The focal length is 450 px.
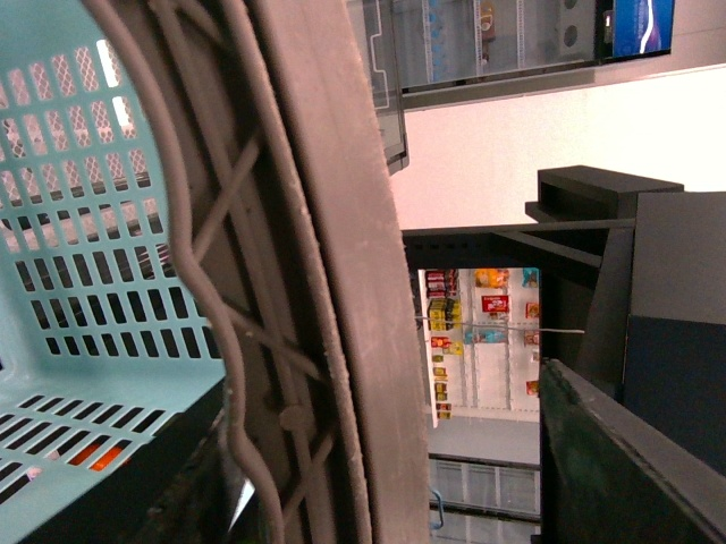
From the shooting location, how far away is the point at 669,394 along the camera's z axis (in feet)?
0.937

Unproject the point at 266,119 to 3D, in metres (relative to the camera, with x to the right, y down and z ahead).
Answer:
(-0.014, -0.022, 0.064)

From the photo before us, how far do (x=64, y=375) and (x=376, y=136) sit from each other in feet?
1.086

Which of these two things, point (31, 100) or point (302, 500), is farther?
point (31, 100)

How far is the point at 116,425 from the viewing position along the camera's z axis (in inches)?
10.65

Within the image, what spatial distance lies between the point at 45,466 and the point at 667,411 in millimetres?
374

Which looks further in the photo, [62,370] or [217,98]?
[62,370]

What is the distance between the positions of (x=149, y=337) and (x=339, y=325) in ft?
0.864

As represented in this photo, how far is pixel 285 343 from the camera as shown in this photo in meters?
0.070

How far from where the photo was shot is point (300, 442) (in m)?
0.071

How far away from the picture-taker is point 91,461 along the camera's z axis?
24.4cm

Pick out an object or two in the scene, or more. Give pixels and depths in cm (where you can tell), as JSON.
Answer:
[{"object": "shelf", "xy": [488, 391]}, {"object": "teal basket", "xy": [91, 226], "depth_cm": 27.8}]

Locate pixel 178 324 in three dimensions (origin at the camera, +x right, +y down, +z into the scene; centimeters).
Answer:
(-11.6, 3.1, 28.5)

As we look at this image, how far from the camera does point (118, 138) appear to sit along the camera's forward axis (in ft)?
0.815

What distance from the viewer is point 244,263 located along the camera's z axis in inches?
2.73

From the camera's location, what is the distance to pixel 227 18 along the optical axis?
0.204ft

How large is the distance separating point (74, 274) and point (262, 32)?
285 millimetres
